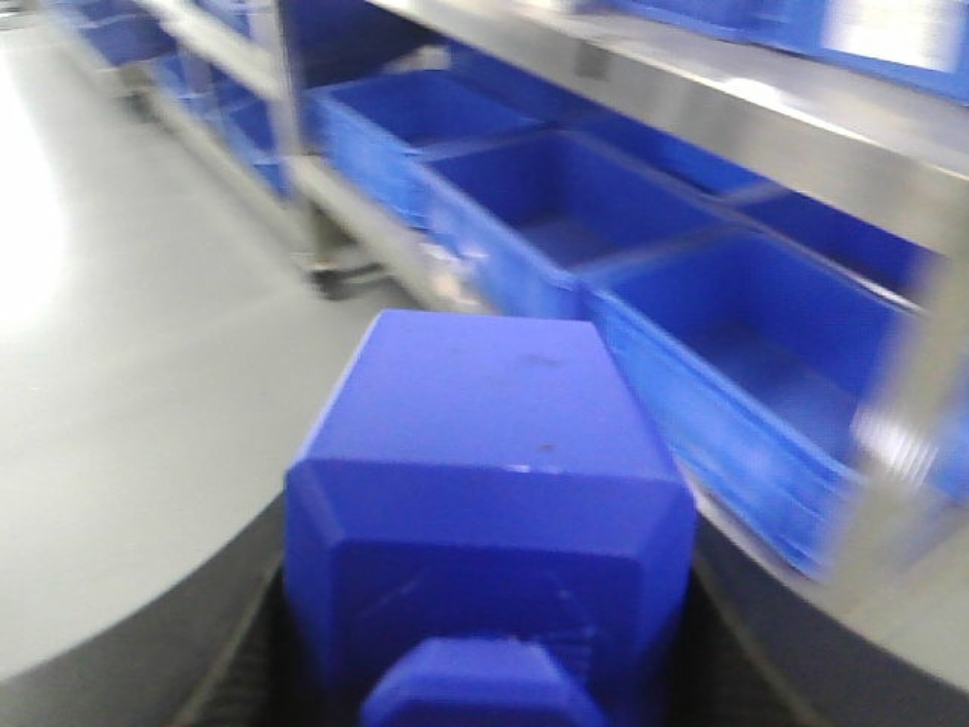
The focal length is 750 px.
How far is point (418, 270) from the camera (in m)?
1.34
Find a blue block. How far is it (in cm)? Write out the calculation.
Location: (482, 483)
Opposite edges: (287, 505), (692, 527)
Apparent size = √((692 - 287)² + (527 - 505)²) = 406 px
True size ≈ 4.8 cm
Distance from the camera = focal length · true size / apparent size = 750 · 4.8 / 406 = 8.9 cm
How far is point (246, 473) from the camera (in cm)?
149.2
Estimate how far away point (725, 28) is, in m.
0.79
